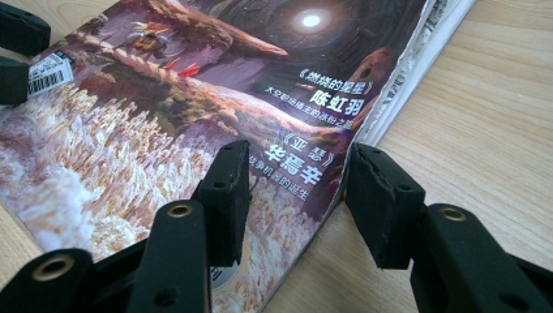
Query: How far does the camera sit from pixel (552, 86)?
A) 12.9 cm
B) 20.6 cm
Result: A
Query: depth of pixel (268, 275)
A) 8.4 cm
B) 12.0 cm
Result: A
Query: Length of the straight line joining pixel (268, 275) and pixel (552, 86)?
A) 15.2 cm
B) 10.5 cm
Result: A
